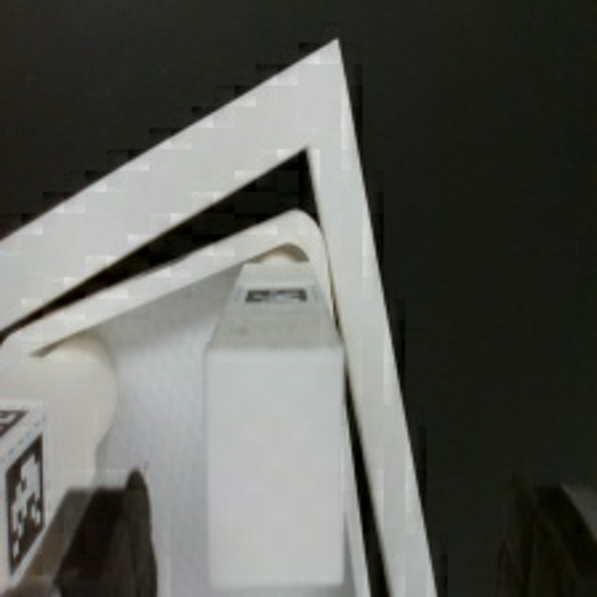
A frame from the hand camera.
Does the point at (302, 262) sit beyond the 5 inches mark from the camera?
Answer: yes
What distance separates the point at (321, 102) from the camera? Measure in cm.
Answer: The camera is 18.5 centimeters from the point at (321, 102).
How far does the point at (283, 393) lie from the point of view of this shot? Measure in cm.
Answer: It's about 9.2 centimeters away.
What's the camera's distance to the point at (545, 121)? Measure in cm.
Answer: It's 21.8 centimeters away.
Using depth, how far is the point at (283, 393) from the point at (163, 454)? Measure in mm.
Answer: Roughly 150 millimeters.
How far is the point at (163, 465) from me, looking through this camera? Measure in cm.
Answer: Somewhere near 22.1 centimeters.
